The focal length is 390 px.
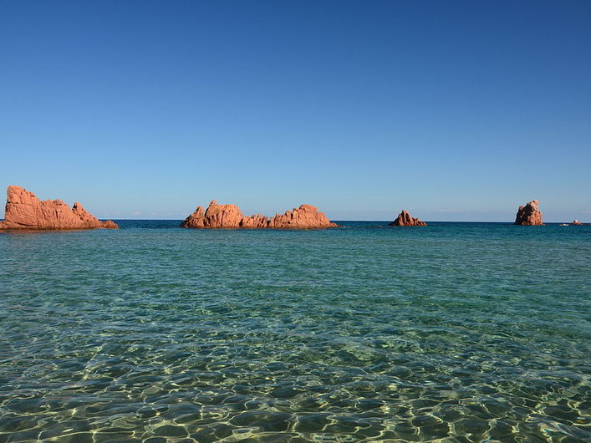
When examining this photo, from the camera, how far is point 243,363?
1042 cm

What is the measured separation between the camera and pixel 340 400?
832 centimetres

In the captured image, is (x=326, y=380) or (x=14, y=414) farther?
(x=326, y=380)

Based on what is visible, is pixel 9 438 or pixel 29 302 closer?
pixel 9 438

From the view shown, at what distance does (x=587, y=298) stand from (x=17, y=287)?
28.8 meters

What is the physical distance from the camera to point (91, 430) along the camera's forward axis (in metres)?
7.03

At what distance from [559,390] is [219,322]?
10.3 meters

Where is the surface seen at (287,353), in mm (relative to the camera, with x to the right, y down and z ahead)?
(-234, 3739, 11109)

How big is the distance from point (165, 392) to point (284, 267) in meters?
22.6

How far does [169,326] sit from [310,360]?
224 inches

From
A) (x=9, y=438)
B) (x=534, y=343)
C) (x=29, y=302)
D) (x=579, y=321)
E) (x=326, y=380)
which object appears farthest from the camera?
(x=29, y=302)

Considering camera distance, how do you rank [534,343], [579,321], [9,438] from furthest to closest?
1. [579,321]
2. [534,343]
3. [9,438]

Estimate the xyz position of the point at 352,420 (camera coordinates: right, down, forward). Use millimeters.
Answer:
(1087, 3797, 7522)

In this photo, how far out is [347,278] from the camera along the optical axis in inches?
989

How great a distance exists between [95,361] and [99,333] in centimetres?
274

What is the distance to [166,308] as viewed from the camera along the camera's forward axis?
642 inches

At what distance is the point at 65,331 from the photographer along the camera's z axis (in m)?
13.0

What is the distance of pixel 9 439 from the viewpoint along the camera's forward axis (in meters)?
6.77

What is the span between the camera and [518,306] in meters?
17.2

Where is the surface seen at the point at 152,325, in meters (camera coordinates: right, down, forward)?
(-4.98, 3.64, 13.81)

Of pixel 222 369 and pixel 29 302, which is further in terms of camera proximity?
pixel 29 302

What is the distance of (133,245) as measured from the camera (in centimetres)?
5651

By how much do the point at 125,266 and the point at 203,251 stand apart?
15.9 m
